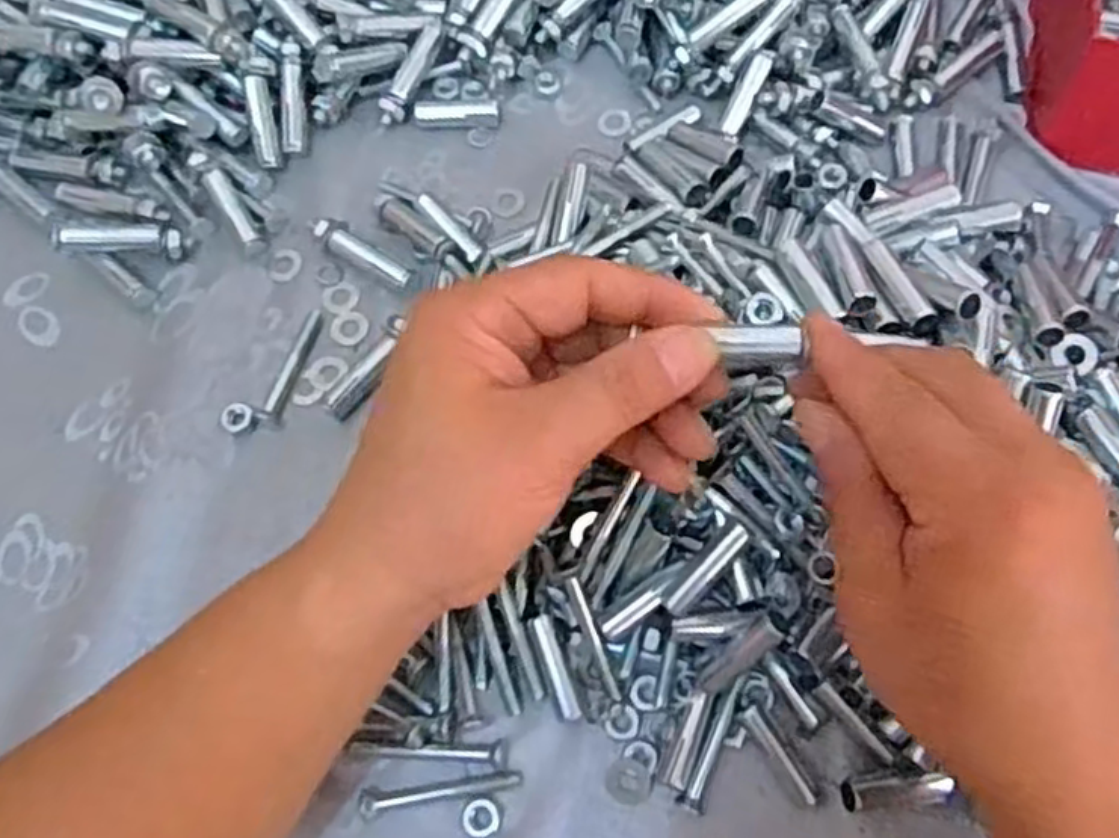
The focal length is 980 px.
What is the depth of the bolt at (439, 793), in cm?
34.9
